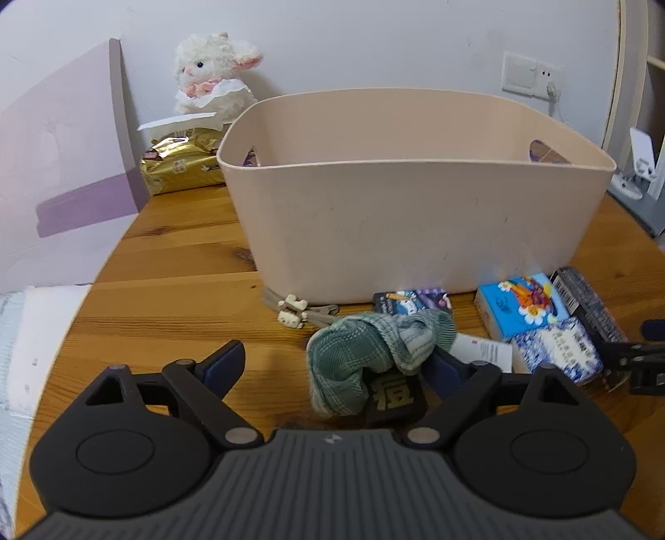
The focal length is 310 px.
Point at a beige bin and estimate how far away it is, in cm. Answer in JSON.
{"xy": [411, 215], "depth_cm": 16.1}
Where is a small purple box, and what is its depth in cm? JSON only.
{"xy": [411, 300], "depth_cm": 20.2}
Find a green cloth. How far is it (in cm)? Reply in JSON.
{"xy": [374, 352], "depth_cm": 13.5}
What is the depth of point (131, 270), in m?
0.28
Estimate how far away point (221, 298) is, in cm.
24.6
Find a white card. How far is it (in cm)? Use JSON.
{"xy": [481, 351], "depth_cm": 17.6}
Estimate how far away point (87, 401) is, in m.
0.06
